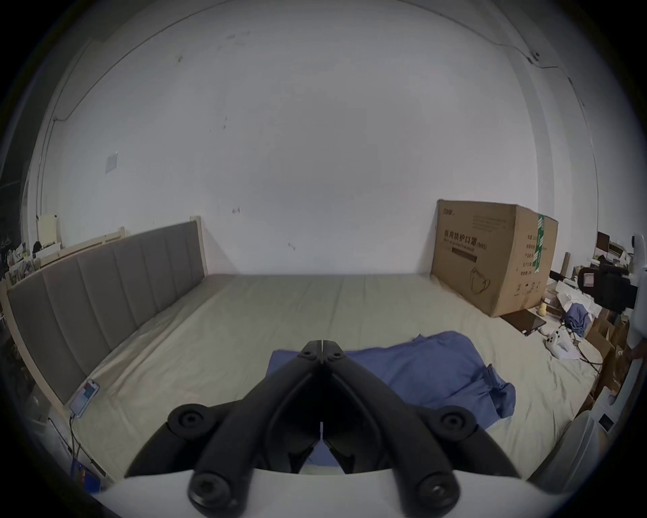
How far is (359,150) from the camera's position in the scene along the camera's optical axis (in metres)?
0.968

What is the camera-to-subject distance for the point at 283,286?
960mm

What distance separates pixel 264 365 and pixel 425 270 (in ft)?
3.769

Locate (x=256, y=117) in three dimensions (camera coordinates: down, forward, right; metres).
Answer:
(-0.841, 0.886, -0.400)

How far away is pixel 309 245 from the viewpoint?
111.6 cm

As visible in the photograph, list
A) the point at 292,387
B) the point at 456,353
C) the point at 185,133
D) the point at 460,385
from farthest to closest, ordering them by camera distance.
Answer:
the point at 185,133 → the point at 456,353 → the point at 460,385 → the point at 292,387

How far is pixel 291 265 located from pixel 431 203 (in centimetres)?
96.8

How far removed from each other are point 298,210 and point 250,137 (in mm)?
539

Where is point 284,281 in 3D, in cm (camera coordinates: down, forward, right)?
(11.6, 103.2, -21.4)

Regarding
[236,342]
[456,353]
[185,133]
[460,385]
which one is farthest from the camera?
[185,133]

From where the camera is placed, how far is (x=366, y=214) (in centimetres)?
107.5

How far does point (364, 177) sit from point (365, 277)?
581 millimetres

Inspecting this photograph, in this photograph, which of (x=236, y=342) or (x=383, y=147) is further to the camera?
(x=383, y=147)

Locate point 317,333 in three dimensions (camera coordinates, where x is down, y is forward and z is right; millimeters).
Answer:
(242, 598, -21)

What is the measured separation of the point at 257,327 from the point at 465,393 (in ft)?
2.161

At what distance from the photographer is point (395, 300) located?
2.682 ft

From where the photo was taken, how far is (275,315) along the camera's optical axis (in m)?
0.696

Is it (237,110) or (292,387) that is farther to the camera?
(237,110)

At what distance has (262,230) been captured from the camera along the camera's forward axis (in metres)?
1.081

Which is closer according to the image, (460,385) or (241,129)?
(460,385)

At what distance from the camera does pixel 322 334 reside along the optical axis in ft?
1.939

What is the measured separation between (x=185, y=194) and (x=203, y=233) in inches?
11.80

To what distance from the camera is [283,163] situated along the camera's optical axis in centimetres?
97.9
